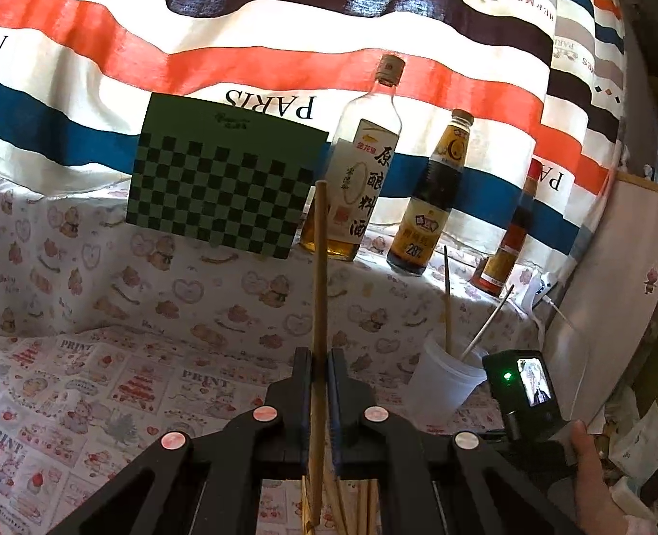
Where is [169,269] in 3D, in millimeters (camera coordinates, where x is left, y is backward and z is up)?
(169, -282, -1)

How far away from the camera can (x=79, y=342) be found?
252mm

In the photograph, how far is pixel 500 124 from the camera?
1.040ft

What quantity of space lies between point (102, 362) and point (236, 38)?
387 mm

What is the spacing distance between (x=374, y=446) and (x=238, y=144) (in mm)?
248

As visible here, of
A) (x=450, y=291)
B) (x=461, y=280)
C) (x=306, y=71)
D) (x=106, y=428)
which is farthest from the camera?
(x=461, y=280)

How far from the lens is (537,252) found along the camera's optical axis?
43.1 cm

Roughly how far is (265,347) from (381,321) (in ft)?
0.489

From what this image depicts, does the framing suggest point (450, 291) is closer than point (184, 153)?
No

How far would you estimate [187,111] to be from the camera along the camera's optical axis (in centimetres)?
21.4

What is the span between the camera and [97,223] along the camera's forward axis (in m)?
0.250

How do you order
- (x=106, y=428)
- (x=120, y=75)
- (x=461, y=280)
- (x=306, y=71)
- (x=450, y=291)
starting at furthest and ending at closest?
1. (x=461, y=280)
2. (x=450, y=291)
3. (x=306, y=71)
4. (x=120, y=75)
5. (x=106, y=428)

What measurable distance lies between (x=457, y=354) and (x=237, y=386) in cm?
28.4

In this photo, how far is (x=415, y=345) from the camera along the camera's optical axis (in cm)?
40.0

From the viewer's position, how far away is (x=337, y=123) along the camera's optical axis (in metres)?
0.309

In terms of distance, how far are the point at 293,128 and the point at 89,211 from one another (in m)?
0.241

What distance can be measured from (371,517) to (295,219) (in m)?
0.283

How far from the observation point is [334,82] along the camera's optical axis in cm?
32.0

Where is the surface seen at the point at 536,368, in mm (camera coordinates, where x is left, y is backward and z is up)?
(-190, -208, -88)

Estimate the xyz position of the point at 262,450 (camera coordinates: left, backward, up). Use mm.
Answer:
(17, -67, -49)

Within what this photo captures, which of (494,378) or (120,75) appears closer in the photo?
(494,378)

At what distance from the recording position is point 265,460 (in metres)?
0.064

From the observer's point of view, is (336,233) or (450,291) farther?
(450,291)
